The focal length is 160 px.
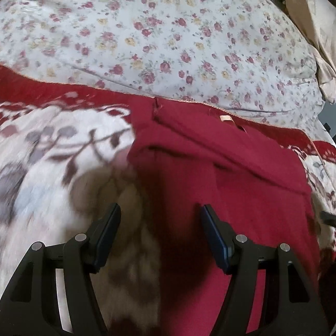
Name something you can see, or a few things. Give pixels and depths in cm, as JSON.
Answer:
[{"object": "small pale label", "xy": [225, 118], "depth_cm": 32.6}, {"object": "plush blanket", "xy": [32, 160], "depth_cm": 13.3}, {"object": "dark red garment", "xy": [227, 181], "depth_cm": 18.2}]

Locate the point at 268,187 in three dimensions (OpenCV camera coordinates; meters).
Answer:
(0.144, 0.027, 0.194)

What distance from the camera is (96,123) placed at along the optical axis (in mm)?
203

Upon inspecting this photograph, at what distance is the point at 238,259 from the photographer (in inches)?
2.54

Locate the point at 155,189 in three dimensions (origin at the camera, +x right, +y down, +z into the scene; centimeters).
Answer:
(-1.2, 2.0, 15.2)

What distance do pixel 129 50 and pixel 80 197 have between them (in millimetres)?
331

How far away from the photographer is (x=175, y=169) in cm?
16.0

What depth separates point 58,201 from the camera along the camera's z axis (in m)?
0.12

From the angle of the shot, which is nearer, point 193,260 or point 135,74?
point 193,260

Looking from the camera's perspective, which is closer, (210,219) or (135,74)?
(210,219)

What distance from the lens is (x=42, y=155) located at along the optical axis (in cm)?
14.1

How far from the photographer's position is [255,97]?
0.41 meters

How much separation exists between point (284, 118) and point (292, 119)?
2.40 inches

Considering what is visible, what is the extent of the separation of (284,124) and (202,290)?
63.7cm

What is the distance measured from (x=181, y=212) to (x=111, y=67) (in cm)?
33.6

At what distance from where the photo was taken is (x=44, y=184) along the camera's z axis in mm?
121

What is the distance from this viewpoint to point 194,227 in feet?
0.42

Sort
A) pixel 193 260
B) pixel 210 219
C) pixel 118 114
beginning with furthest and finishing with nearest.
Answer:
pixel 118 114
pixel 193 260
pixel 210 219
